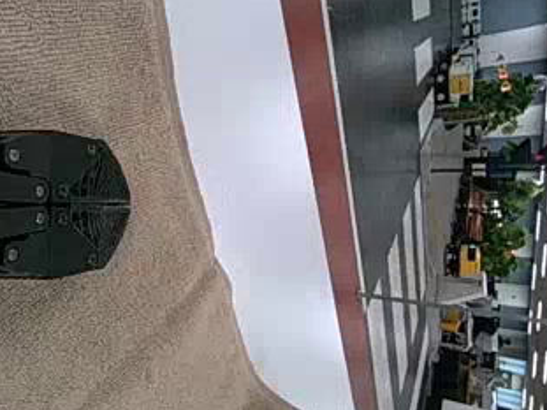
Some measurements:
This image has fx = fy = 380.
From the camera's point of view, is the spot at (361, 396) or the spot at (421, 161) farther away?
the spot at (421, 161)
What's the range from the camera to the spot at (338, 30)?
around 2.92 m
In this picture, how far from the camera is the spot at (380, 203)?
around 4.18 m
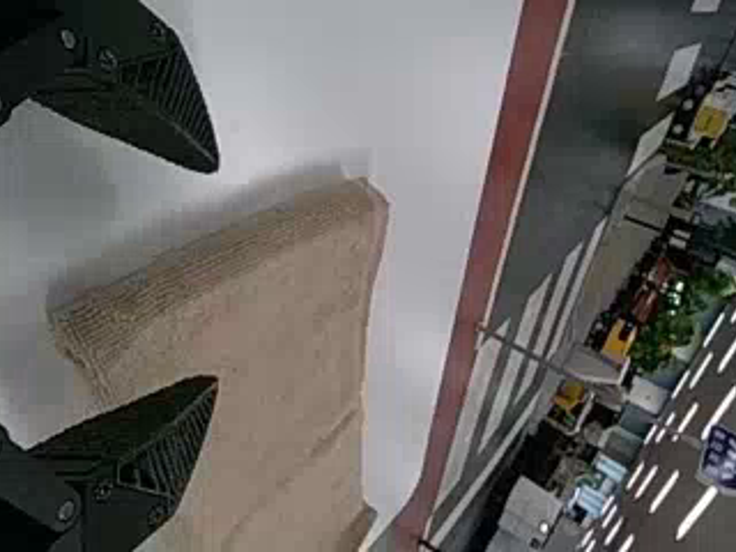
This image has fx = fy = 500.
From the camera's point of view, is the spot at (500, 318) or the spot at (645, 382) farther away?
the spot at (645, 382)
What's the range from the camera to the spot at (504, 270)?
around 3.50 m
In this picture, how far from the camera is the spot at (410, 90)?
around 0.33 m
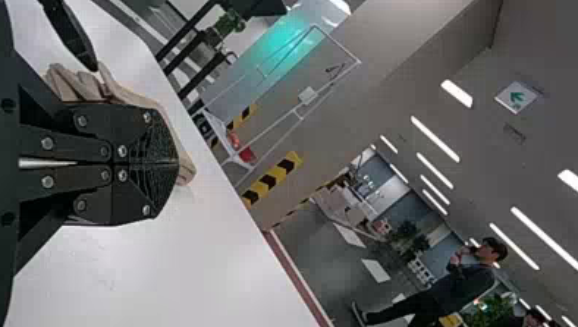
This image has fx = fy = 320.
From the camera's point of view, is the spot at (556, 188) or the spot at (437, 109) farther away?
the spot at (437, 109)
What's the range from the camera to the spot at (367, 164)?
around 12.43 m
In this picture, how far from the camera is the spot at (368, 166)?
around 12.44 m
